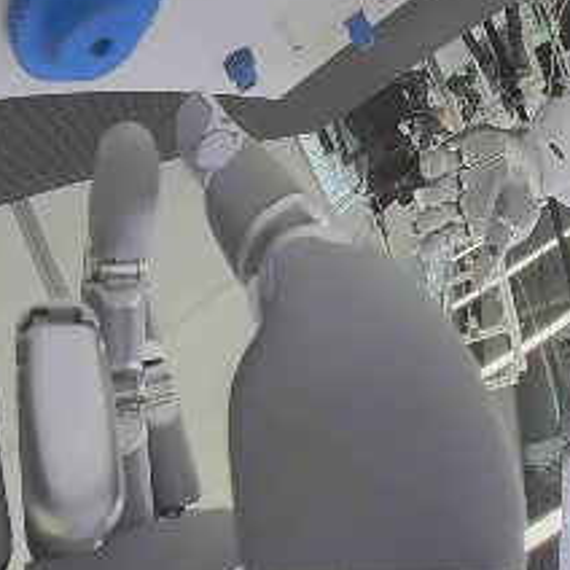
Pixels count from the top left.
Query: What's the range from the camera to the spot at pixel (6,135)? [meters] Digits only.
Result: 0.157
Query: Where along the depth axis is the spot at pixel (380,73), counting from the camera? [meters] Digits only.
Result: 0.590
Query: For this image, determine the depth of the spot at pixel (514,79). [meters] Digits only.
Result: 0.727
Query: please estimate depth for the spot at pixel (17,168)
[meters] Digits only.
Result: 0.191
